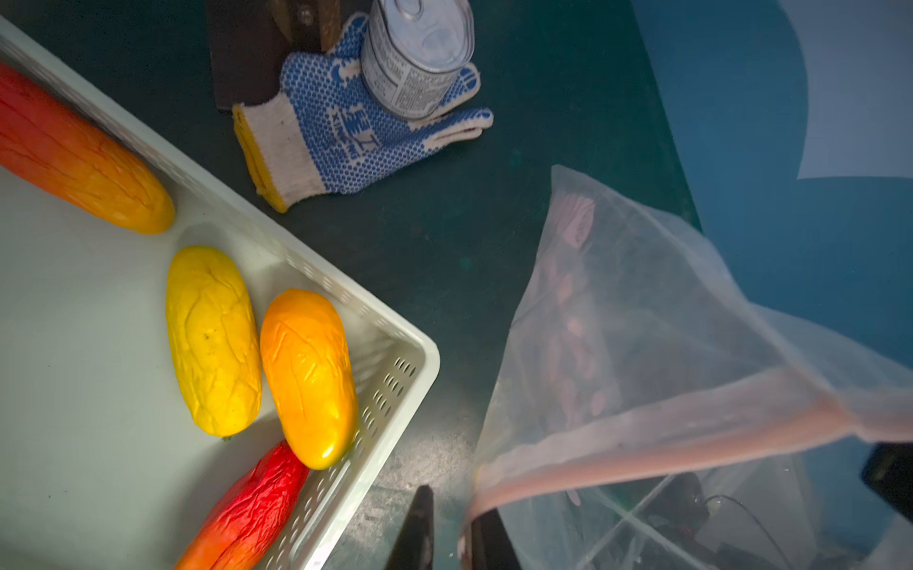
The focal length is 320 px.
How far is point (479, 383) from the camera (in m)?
0.31
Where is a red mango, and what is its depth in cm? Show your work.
Pixel: (252, 508)
Endpoints: (222, 500), (275, 538)
Span in the image = sqrt((275 - 222)^2 + (538 - 500)^2) = 65 px
Actual span: about 4.1 cm
Distance from the camera = focal length * actual span / span in the image = 320 * 4.1 / 65 = 20.2 cm
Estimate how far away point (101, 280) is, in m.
0.21
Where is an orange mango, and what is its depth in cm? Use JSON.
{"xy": [308, 378], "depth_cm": 21.1}
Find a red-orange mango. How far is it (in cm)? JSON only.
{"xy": [73, 158], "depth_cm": 18.0}
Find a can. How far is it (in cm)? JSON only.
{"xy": [421, 55], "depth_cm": 21.9}
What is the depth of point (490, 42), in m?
0.31
